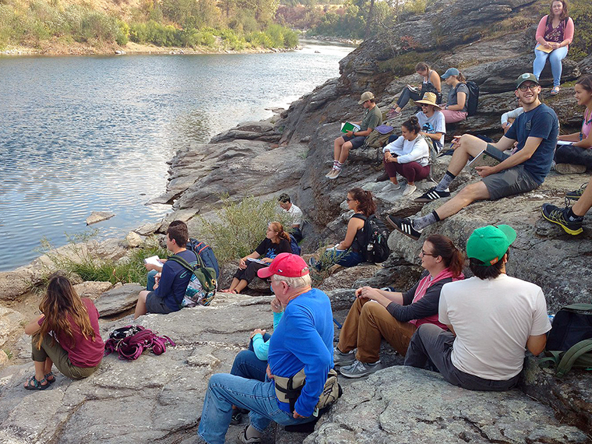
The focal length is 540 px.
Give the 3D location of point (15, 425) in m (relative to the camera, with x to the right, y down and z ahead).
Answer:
(-2.68, 1.95, 5.05)

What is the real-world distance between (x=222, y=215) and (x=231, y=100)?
92.2ft

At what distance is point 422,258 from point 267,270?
5.57ft

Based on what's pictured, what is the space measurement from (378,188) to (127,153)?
1738 centimetres

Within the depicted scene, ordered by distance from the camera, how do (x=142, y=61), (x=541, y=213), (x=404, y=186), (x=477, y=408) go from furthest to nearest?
(x=142, y=61)
(x=404, y=186)
(x=541, y=213)
(x=477, y=408)

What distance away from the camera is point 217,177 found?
18884 millimetres

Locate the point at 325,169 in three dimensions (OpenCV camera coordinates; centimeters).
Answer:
(78, -138, 1439)

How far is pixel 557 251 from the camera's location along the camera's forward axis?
5.68m

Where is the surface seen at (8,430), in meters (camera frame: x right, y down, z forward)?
(-2.72, 1.98, 5.00)

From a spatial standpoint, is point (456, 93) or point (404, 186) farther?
point (456, 93)

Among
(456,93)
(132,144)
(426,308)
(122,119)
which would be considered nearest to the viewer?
(426,308)

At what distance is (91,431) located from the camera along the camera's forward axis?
4.97m

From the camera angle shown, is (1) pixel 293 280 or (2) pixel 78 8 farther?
(2) pixel 78 8

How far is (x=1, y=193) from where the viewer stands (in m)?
17.7

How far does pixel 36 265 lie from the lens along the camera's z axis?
12182mm

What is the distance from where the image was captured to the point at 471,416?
404 centimetres

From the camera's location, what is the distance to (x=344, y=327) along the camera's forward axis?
547cm

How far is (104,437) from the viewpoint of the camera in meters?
4.90

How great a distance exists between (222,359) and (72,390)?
5.35 ft

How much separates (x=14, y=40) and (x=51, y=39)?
473 centimetres

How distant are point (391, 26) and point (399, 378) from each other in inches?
739

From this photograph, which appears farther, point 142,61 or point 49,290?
point 142,61

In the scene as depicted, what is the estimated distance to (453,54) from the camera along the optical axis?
17.4 m
